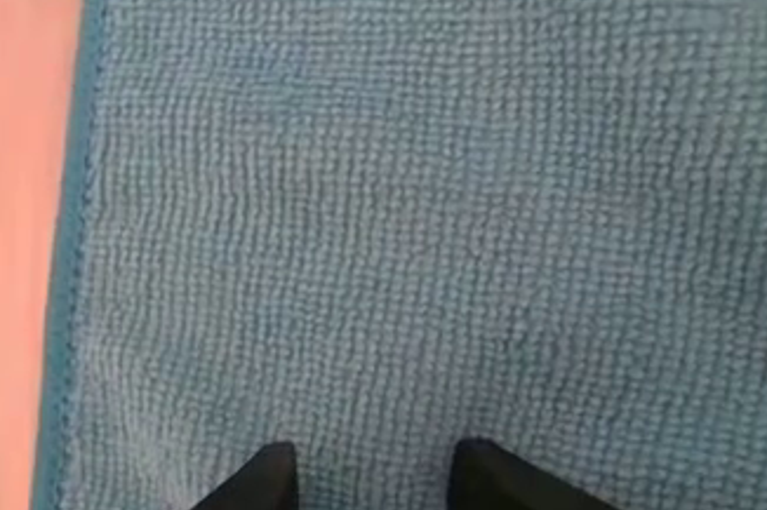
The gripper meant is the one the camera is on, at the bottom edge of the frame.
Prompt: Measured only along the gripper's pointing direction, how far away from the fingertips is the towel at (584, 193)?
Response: The towel at (584, 193): 1.3 centimetres.

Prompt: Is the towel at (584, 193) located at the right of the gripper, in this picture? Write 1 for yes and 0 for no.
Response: 1

